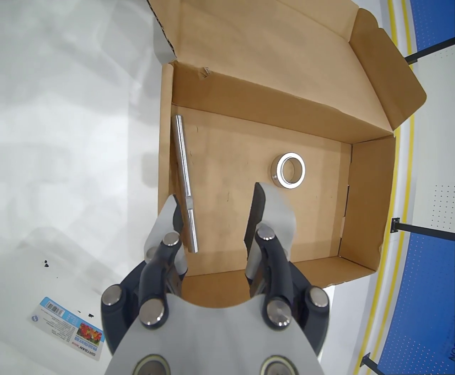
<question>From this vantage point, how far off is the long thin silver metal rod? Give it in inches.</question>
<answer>7 inches</answer>
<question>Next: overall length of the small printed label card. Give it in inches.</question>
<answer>3 inches</answer>
